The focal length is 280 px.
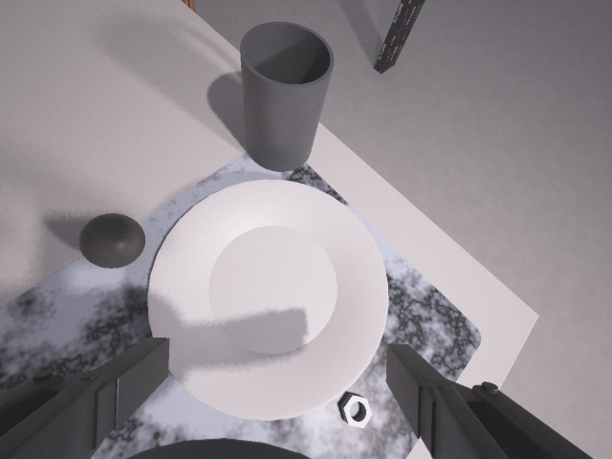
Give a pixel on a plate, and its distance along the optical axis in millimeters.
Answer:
(269, 299), 237 millimeters

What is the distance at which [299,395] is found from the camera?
20.4cm

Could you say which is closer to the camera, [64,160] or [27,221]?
[27,221]

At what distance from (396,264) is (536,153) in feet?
5.525

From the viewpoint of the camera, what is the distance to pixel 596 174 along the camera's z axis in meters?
1.471

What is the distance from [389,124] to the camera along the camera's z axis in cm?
138.5

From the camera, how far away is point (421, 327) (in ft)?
0.826

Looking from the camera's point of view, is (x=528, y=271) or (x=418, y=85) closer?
(x=528, y=271)

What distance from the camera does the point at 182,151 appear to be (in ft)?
0.931

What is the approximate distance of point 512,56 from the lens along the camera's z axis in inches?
69.38

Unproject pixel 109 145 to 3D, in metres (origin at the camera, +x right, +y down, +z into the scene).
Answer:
(-0.190, -0.081, 0.274)

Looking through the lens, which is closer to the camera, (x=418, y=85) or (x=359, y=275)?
(x=359, y=275)

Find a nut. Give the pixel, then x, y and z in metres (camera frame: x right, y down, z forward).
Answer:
[364, 410], at (0.045, 0.137, 0.214)

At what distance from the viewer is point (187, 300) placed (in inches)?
8.72

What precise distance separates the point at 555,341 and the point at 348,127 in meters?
1.209

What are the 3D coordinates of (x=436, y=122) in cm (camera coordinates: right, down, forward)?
(66.4, -54.3, 143.9)

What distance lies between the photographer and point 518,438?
7.5cm

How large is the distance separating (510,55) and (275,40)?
221.1 centimetres

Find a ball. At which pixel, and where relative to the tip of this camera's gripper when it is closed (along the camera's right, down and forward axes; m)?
(112,240), offset (-0.125, -0.053, 0.069)

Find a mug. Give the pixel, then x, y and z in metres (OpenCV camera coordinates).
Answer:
(278, 104), at (-0.020, -0.093, 0.211)

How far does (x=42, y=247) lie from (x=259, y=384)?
208 mm
